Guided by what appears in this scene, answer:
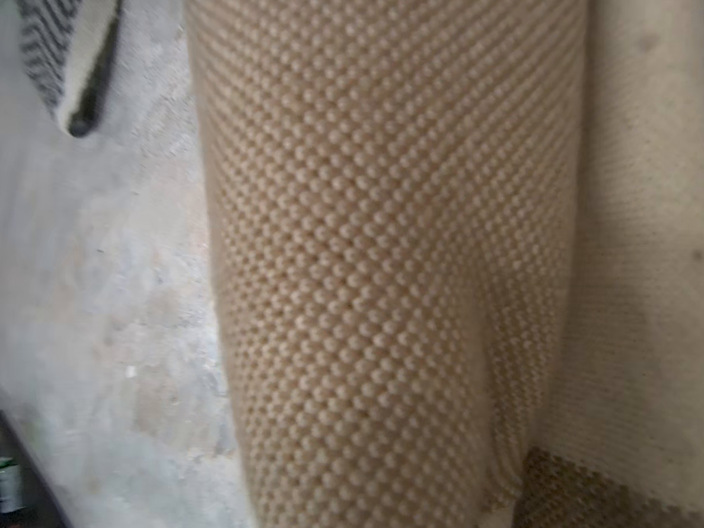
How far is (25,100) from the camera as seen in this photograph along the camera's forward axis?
405 mm

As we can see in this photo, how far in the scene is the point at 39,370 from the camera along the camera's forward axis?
1.240ft

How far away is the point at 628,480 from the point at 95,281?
0.326 meters

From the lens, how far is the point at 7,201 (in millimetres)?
443

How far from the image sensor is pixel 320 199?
0.213ft

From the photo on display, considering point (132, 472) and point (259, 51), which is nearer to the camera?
point (259, 51)

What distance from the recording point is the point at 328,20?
6.5 cm

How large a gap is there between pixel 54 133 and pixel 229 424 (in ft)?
0.961

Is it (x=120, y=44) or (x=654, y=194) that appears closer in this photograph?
(x=654, y=194)

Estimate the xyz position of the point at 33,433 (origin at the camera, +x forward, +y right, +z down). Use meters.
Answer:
(0.389, -0.276, 0.139)

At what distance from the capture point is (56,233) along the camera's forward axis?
0.352 meters

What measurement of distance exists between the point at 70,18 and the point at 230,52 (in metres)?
0.281

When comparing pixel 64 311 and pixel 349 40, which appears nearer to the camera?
pixel 349 40

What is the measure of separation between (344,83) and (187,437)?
0.213m

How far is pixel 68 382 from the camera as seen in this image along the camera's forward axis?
33.5cm

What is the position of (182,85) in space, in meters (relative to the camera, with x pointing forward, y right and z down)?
(0.227, -0.089, -0.090)

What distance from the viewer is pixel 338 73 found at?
0.065 metres
